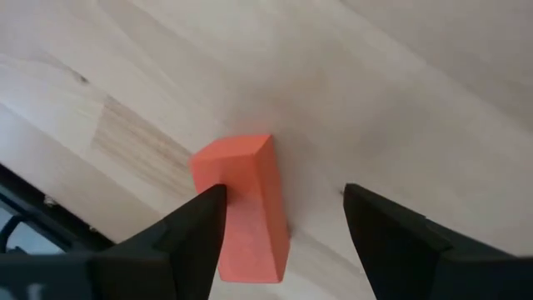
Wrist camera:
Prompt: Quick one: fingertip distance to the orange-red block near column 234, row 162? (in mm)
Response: 27

